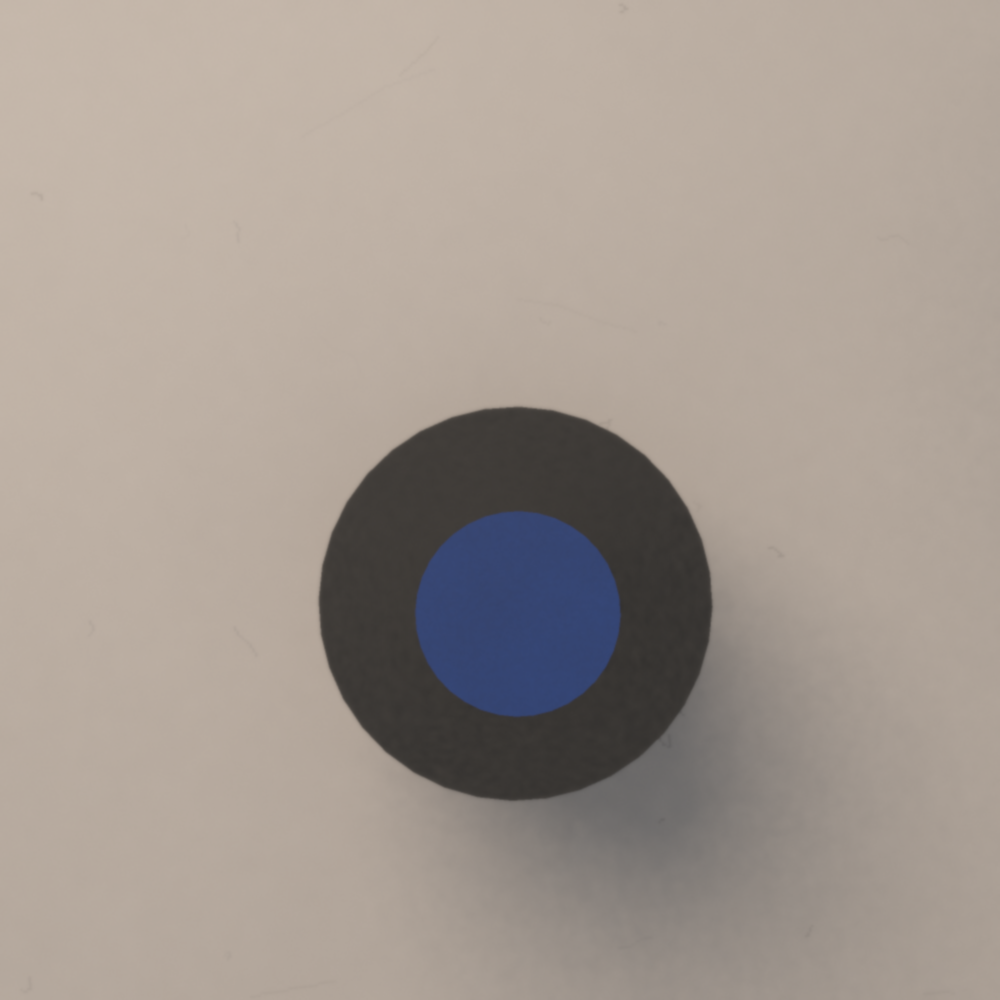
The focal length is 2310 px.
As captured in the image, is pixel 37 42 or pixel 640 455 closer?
pixel 640 455

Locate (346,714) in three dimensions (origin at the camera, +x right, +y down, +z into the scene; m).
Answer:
(-0.034, 0.048, 0.518)

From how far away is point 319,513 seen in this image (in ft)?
1.701

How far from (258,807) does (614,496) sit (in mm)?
173

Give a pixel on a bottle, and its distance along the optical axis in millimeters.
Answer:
(515, 603), 338 millimeters

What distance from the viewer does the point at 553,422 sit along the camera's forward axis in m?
0.389

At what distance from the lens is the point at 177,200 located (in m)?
0.520

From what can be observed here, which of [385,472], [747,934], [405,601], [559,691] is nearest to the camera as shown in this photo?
[559,691]

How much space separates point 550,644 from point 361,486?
0.219ft

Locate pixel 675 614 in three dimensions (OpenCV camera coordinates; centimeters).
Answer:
(2.9, 1.9, 38.0)

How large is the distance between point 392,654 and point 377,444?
15.3 centimetres

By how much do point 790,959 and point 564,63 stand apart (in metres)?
0.207

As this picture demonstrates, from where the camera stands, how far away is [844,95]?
52.0cm

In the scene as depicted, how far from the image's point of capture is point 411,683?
37.0 cm

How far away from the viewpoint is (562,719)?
0.367 metres

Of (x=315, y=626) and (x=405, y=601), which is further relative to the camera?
(x=315, y=626)

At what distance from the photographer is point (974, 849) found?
517 mm

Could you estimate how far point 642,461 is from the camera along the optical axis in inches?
15.39
